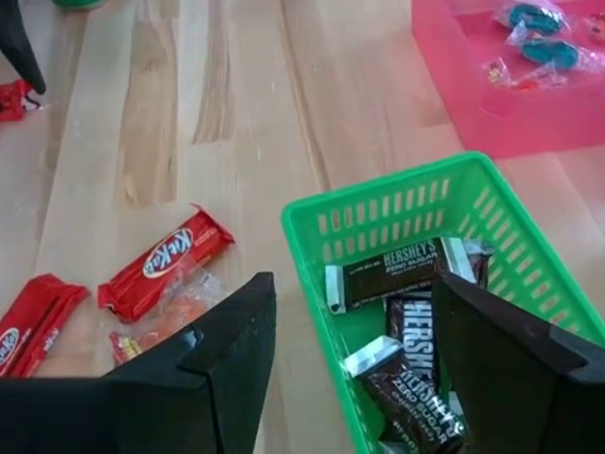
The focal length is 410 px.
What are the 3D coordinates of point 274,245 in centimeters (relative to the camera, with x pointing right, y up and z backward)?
(-1.7, -1.1, -25.6)

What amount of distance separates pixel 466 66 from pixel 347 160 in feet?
0.316

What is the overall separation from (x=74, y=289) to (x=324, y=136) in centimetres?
18.7

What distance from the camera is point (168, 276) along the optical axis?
234 mm

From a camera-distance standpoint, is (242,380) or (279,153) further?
(279,153)

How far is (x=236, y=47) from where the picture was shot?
1.188 ft

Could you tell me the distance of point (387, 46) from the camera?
1.141 feet

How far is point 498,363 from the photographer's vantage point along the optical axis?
0.073 metres

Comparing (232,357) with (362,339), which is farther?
(362,339)

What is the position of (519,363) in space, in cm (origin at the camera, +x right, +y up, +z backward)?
(3.6, -2.3, -6.6)

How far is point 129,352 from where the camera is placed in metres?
0.212

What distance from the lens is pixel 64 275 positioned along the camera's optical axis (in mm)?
257

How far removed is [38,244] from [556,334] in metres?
0.293

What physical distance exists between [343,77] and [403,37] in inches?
2.96

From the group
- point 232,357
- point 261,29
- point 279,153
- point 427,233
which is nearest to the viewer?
point 232,357

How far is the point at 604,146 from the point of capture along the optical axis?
0.275 metres

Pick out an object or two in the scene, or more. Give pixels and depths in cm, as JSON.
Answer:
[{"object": "green basket", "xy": [353, 221], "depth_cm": 21.9}]

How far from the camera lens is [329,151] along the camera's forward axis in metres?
0.291
